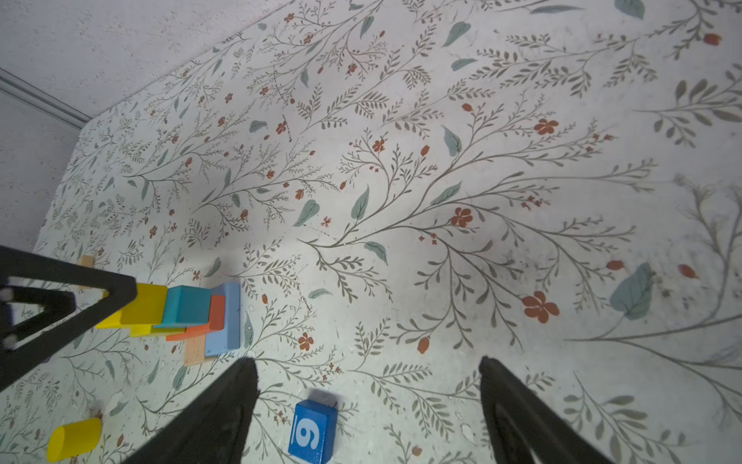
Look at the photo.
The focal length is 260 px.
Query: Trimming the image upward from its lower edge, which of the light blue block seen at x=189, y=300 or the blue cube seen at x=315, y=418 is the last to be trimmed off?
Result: The light blue block.
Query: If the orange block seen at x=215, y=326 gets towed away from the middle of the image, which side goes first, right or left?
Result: Left.
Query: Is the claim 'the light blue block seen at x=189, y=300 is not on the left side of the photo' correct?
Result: No.
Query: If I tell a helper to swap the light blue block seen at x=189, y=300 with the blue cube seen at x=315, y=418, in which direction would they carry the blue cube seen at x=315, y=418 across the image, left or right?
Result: Left.
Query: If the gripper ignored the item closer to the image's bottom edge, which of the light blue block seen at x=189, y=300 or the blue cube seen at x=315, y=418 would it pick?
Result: The light blue block.
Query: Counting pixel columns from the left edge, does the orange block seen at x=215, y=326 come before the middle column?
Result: Yes.
